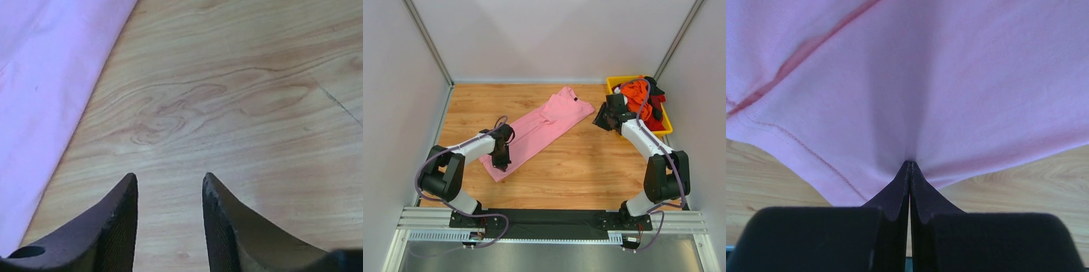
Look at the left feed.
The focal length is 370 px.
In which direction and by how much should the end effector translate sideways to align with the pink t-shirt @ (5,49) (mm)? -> Roughly 133 mm left for the pink t-shirt @ (5,49).
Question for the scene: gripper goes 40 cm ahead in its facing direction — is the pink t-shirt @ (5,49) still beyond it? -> Nope.
